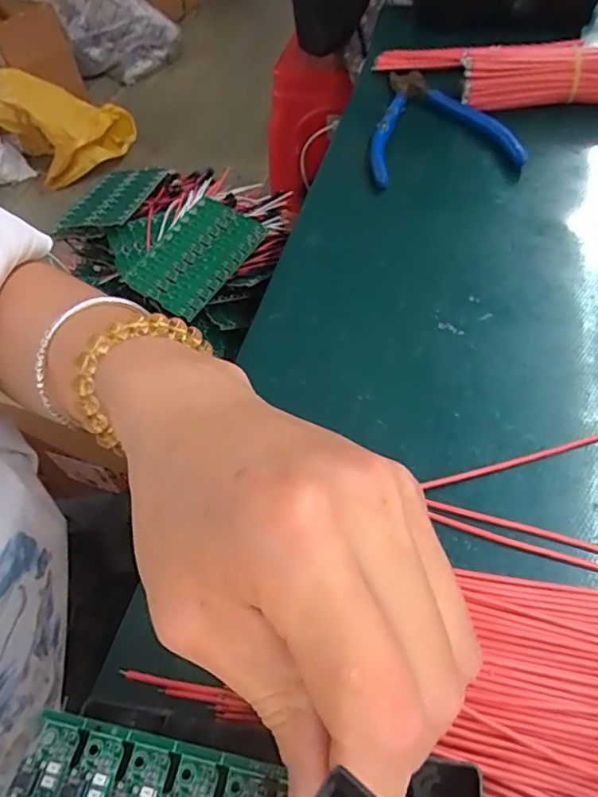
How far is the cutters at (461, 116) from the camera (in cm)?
39.1
